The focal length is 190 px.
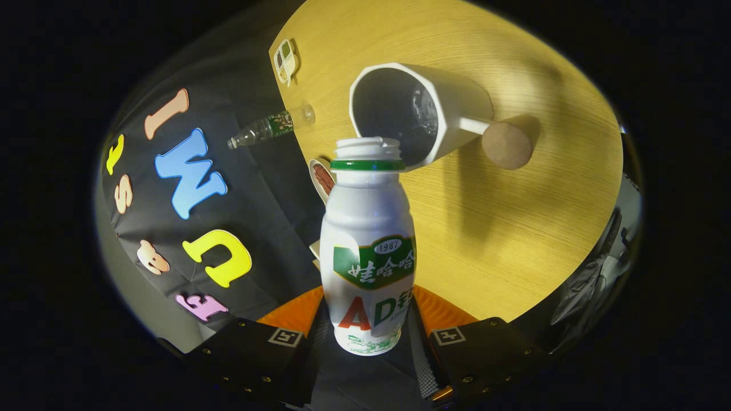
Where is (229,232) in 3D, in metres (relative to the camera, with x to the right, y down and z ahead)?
(-0.603, 0.096, 0.624)

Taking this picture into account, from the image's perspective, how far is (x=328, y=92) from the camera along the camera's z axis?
29.0 cm

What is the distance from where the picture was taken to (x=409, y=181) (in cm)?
30.0

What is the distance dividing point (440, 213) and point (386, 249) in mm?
228

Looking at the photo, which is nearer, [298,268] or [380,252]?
[380,252]

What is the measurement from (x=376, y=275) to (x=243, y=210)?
0.77m

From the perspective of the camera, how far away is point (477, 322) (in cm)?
7.0

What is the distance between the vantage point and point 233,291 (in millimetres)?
670

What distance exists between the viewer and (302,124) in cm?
38.4

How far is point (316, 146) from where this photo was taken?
1.586 ft

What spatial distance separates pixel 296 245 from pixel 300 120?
2.087 feet

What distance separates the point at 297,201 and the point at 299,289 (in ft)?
1.81

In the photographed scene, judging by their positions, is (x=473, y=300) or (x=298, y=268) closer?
(x=473, y=300)

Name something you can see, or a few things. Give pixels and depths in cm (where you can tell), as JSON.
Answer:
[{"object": "white cup", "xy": [420, 114]}, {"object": "white bottle", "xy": [367, 251], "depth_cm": 8.2}, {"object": "wooden table", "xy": [514, 228], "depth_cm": 19.0}, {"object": "round coaster", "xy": [507, 145]}, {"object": "clear plastic bottle", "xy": [268, 127]}]

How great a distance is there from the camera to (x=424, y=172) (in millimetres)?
263

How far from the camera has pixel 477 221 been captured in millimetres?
236

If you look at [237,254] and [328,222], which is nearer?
[328,222]

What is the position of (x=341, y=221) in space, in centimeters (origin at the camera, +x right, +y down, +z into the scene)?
(-1.4, 0.4, 8.5)
